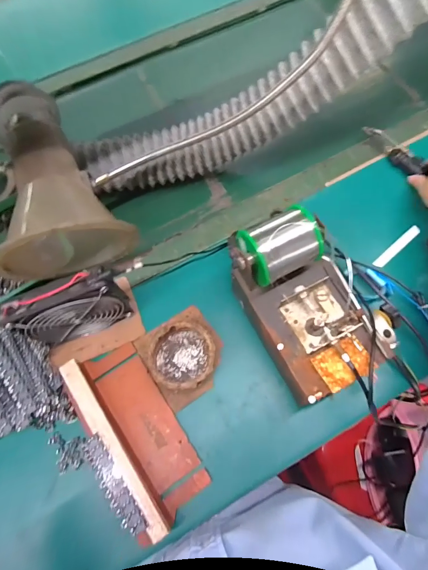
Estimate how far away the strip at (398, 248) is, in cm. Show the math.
Endpoints: (376, 266), (418, 227)
Real size: about 8.5 cm
Apparent size = sqrt((418 - 376)^2 + (266 - 227)^2) = 57 px
Focal length: about 330 px
Distance from the camera = focal length * real size / apparent size = 330 * 8.5 / 57 = 49.2 cm
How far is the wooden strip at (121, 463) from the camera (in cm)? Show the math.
Endpoints: (64, 363), (165, 537)
Real size: about 23.6 cm
Apparent size = sqrt((165 - 64)^2 + (537 - 363)^2) = 201 px
Distance from the camera = focal length * real size / apparent size = 330 * 23.6 / 201 = 38.7 cm
